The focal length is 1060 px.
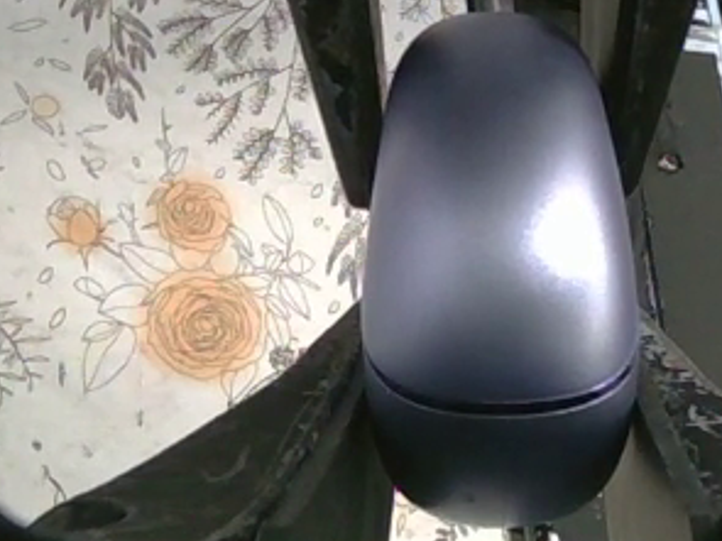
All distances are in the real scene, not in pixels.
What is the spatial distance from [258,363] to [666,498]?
301mm

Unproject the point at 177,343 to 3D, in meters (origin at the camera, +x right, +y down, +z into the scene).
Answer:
(-0.060, 0.024, 0.372)

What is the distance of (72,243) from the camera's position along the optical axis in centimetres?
37.6

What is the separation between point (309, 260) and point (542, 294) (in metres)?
0.303

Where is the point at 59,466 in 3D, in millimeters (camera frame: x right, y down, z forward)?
(-91, 60, 347)

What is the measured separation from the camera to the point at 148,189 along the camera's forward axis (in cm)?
39.1

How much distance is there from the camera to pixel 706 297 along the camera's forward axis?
17.20 inches

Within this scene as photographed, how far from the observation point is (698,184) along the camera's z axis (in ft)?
1.510

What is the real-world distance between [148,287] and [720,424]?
11.84 inches

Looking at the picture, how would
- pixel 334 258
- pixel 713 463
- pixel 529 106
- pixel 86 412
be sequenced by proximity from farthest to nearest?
pixel 334 258
pixel 86 412
pixel 529 106
pixel 713 463

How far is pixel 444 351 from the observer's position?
9.6 cm

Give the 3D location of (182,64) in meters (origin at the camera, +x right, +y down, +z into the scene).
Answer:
(-0.067, -0.080, 0.414)

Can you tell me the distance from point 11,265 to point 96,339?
0.122 ft

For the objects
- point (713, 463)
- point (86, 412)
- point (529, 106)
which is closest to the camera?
point (713, 463)

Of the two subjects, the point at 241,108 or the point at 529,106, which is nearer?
the point at 529,106

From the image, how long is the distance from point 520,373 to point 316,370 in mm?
27

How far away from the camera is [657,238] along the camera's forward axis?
0.441 metres

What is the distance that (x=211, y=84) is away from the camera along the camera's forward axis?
0.415 meters

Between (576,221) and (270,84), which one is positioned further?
(270,84)

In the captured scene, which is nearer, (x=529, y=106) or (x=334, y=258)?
(x=529, y=106)

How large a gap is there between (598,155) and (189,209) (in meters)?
0.296

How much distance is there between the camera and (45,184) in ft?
1.250

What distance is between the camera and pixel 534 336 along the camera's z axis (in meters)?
0.095
